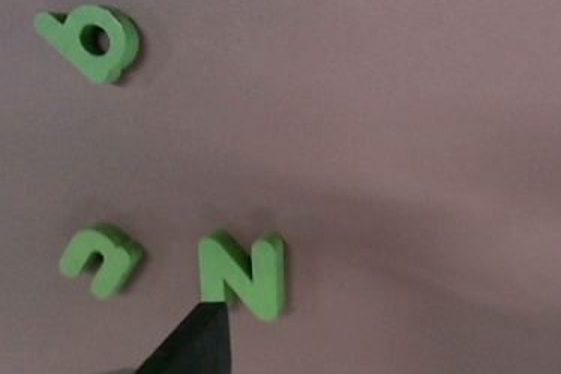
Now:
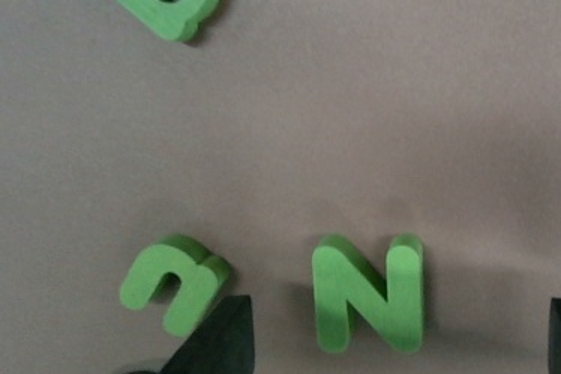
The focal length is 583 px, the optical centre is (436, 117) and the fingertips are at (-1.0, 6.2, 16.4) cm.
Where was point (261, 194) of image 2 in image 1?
[166, 197]
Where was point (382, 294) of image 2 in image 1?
[249, 276]
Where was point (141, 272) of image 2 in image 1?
[75, 250]
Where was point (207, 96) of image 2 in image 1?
[127, 123]
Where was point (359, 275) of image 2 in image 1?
[232, 262]
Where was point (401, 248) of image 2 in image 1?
[263, 244]
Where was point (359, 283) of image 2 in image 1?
[232, 267]
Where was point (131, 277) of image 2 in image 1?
[67, 253]
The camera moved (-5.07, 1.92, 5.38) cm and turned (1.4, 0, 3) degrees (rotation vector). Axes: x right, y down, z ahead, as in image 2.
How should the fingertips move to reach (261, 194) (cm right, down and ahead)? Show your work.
Match in image 1: (166, 197)
Lens distortion: small
Corrected for the turn = (166, 197) rotated by (-1.4, 0, -3) degrees = (170, 226)
Parallax in x = 170 - 261 = -91 px
Pixels from centre = 170 - 436 = -266 px
Depth = (focal length * move right - pixels from centre * move ahead) / parallax = (583 * (-5.07) - (-266) * 5.38) / (-91) = (-2955.81 - (-1431.08)) / (-91) = -1524.73 / (-91) = 16.8 cm
Right of the camera = (x - centre x) * depth / focal length = (261 - 436) * 16.8 / 583 = -5.0 cm
Down from the camera = (y - centre y) * depth / focal length = (194 - 117) * 16.8 / 583 = 2.2 cm
From the fingertips = (right, down, depth) - fingertips = (-5.0, 2.2, 16.8) - (-1.0, 6.2, 16.4) = (-4.0, -4.0, 0.4) cm
Between the fingers? no
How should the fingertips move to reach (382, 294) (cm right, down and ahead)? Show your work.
Match in image 1: (249, 276)
Lens distortion: small
Corrected for the turn = (249, 276) rotated by (-1.4, 0, -3) degrees = (257, 301)
Parallax in x = 257 - 382 = -125 px
Pixels from centre = 257 - 436 = -179 px
Depth = (focal length * move right - pixels from centre * move ahead) / parallax = (583 * (-5.07) - (-179) * 5.38) / (-125) = (-2955.81 - (-963.02)) / (-125) = -1992.79 / (-125) = 15.9 cm
Right of the camera = (x - centre x) * depth / focal length = (382 - 436) * 15.9 / 583 = -1.5 cm
Down from the camera = (y - centre y) * depth / focal length = (294 - 117) * 15.9 / 583 = 4.8 cm
From the fingertips = (right, down, depth) - fingertips = (-1.5, 4.8, 15.9) - (-1.0, 6.2, 16.4) = (-0.5, -1.4, -0.5) cm
Between the fingers? maybe
